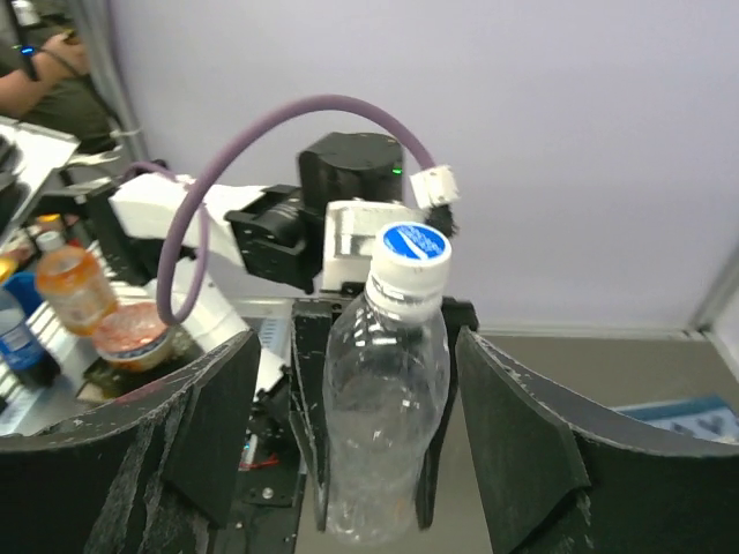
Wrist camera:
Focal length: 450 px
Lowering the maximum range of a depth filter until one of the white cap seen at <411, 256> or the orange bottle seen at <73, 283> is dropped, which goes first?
The orange bottle
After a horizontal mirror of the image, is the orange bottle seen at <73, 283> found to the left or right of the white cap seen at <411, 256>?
Right
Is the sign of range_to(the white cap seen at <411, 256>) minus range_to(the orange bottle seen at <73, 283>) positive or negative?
Negative
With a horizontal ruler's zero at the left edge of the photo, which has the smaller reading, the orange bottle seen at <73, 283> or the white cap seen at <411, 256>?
The orange bottle
